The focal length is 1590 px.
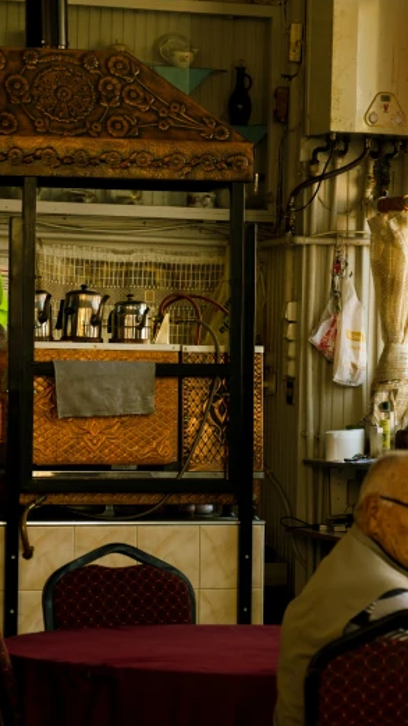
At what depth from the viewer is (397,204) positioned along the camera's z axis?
784cm

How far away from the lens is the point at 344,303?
808 cm

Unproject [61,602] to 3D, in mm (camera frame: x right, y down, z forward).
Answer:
(-438, 738, 4870)

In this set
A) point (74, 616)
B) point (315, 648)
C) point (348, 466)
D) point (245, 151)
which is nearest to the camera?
point (315, 648)

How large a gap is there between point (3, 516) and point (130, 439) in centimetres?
54

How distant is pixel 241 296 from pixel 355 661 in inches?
108

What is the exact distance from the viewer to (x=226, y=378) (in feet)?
19.3

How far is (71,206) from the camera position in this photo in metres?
8.18

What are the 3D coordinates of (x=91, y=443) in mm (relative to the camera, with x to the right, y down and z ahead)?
(-407, 291, 5742)

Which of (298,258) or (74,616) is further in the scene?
(298,258)

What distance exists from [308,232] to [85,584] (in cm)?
360

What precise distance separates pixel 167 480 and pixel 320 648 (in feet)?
8.11

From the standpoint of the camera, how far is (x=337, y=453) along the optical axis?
784cm

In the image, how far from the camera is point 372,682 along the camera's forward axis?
328cm

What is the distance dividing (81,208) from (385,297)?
5.34 ft

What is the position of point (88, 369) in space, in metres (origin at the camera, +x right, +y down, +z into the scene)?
(-0.41, 0.02, 5.69)

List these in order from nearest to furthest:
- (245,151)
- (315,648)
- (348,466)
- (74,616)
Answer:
(315,648)
(74,616)
(245,151)
(348,466)

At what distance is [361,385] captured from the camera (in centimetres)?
813

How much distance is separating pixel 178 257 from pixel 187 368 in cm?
281

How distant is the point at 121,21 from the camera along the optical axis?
28.2ft

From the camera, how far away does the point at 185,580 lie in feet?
16.5

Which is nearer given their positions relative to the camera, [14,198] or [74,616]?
[74,616]

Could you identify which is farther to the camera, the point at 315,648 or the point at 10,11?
the point at 10,11
